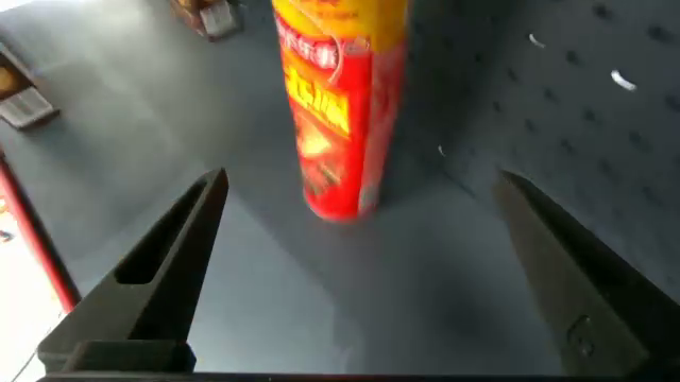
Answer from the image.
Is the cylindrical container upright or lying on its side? The cylindrical container is standing upright.
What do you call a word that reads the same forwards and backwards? A word that reads the same in both directions is called a palindrome.
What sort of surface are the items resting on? A smooth, dark grey surface
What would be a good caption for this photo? A robot gripper's open jaws face a brightly coloured cylindrical container on a dark shelf.
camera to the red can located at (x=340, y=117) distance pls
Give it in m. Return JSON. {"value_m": 0.199}
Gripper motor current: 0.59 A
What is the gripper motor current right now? The gripper motor is drawing 0.59 A.
